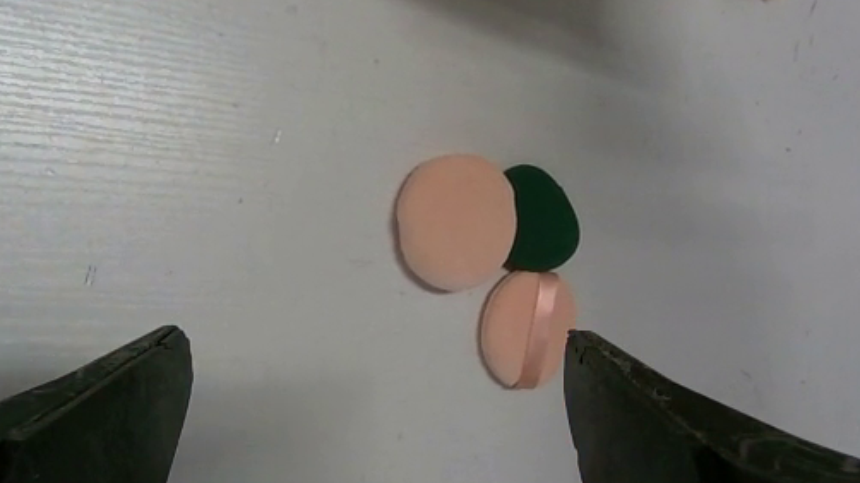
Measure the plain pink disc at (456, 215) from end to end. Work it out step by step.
True size ≈ 5.9 cm
Edge pixels: (456, 155), (456, 290)
Size in pixels = 290 - 155 = 135 px
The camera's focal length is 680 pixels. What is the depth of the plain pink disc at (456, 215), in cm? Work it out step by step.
Distance from the camera = focal length × true size / size in pixels = 680 × 5.9 / 135 = 29.7 cm
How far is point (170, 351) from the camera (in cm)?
13.7
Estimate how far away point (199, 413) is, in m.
0.242
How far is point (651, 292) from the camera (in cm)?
39.1
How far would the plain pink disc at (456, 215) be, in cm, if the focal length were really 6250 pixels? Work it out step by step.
Distance from the camera = focal length × true size / size in pixels = 6250 × 5.9 / 135 = 273.1 cm
